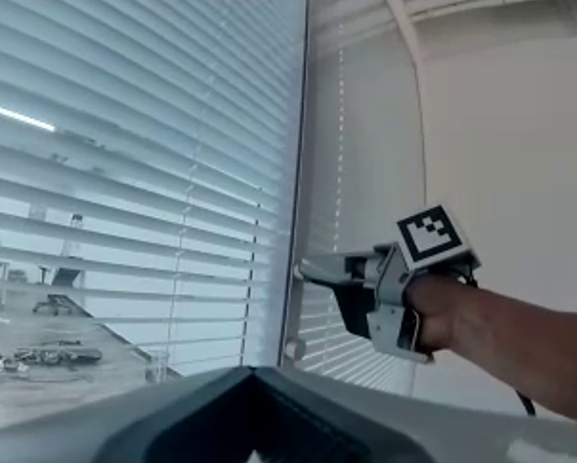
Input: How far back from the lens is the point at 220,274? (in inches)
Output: 12.8 in
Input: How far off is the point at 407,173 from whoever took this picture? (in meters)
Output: 1.068 m
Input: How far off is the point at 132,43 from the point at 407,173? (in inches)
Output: 40.9 in
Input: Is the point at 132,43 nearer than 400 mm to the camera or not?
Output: yes
